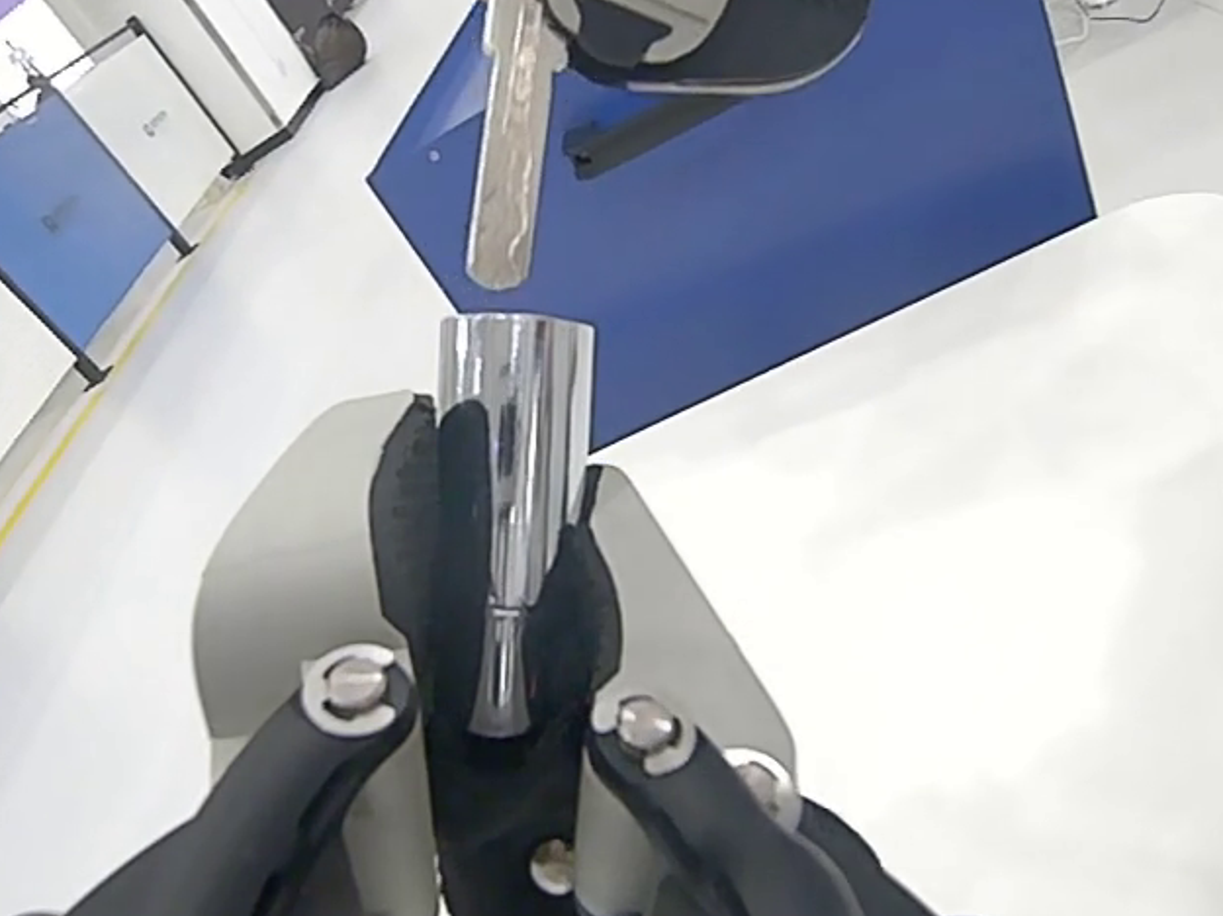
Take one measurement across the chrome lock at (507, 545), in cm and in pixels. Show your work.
Physical size ≈ 5.0 cm
Edges: (498, 737), (518, 314)
Apparent size = √((518 − 498)² + (737 − 314)²) = 423 px
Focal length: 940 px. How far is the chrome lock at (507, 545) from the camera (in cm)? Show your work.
Distance = focal length × physical size ÷ apparent size = 940 × 5.0 ÷ 423 = 11.1 cm
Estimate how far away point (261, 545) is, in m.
0.097
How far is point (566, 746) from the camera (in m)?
0.106
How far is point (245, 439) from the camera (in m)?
2.797
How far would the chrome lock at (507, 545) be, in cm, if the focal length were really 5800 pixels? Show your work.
Distance = focal length × physical size ÷ apparent size = 5800 × 5.0 ÷ 423 = 68.6 cm
